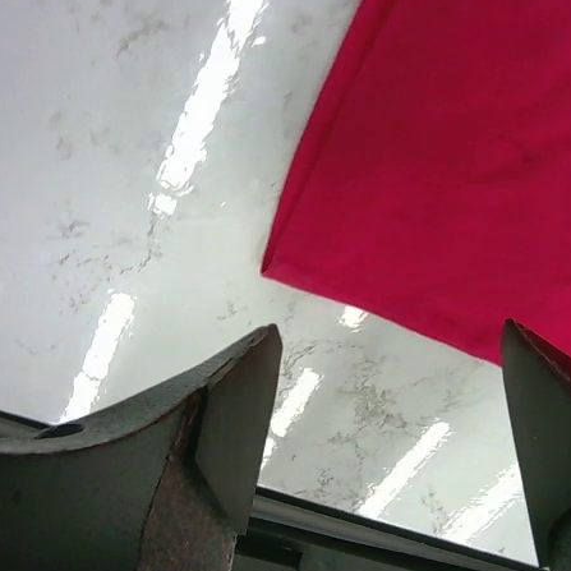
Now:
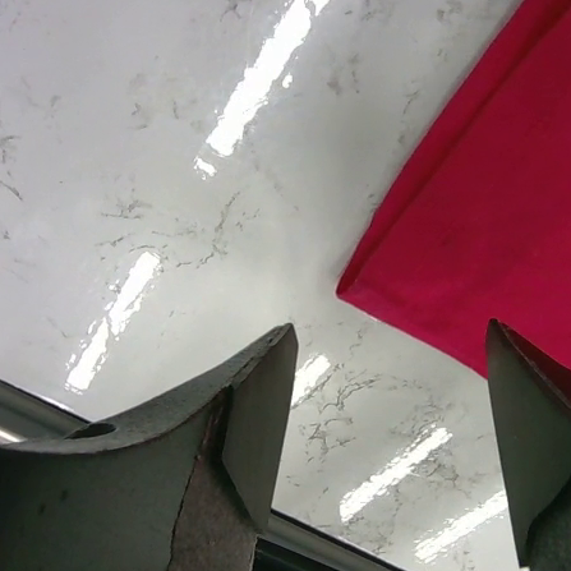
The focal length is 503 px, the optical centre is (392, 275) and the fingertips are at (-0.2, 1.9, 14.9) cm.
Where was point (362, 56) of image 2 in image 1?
[241, 71]
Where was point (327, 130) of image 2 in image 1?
[226, 137]
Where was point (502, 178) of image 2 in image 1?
[376, 152]
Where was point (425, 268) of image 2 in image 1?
[331, 239]
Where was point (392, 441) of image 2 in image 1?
[341, 400]
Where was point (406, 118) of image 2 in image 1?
[287, 115]
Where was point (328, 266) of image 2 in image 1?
[251, 251]
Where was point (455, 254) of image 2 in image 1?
[353, 223]
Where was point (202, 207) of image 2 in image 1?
[133, 218]
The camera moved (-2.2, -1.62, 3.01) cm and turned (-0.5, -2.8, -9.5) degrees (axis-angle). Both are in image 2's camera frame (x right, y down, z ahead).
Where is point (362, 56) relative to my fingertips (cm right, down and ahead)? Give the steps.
In image 1: (241, 71)
Lens distortion: small
Without the rotation = (241, 71) rotated by (0.5, 2.8, 9.5) degrees = (302, 48)
Disparity in x = 302 − 362 = -60 px
Pixels from centre = 302 − 392 = -90 px
Depth = (focal length × move right − pixels from centre × move ahead) / disparity = (503 × (-2.2) − (-90) × 3.01) / (-60) = (-1106.6 − (-270.9)) / (-60) = -835.7 / (-60) = 13.9 cm
Right of the camera = (x − centre x) × depth / focal length = (362 − 392) × 13.9 / 503 = -0.8 cm
Down from the camera = (y − centre y) × depth / focal length = (56 − 275) × 13.9 / 503 = -6.1 cm
From the fingertips = (right, down, depth) − fingertips = (-0.8, -6.1, 13.9) − (-0.2, 1.9, 14.9) = (-0.6, -8.0, -1.0) cm
Between the fingers? no
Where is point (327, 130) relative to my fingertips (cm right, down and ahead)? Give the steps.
In image 1: (226, 137)
Lens distortion: small
Without the rotation = (226, 137) rotated by (0.5, 2.8, 9.5) degrees = (277, 111)
Disparity in x = 277 − 327 = -50 px
Pixels from centre = 277 − 392 = -115 px
Depth = (focal length × move right − pixels from centre × move ahead) / disparity = (503 × (-2.2) − (-115) × 3.01) / (-50) = (-1106.6 − (-346.15)) / (-50) = -760.45 / (-50) = 15.2 cm
Right of the camera = (x − centre x) × depth / focal length = (327 − 392) × 15.2 / 503 = -2.0 cm
Down from the camera = (y − centre y) × depth / focal length = (130 − 275) × 15.2 / 503 = -4.4 cm
From the fingertips = (right, down, depth) − fingertips = (-2.0, -4.4, 15.2) − (-0.2, 1.9, 14.9) = (-1.8, -6.3, 0.3) cm
Between the fingers? no
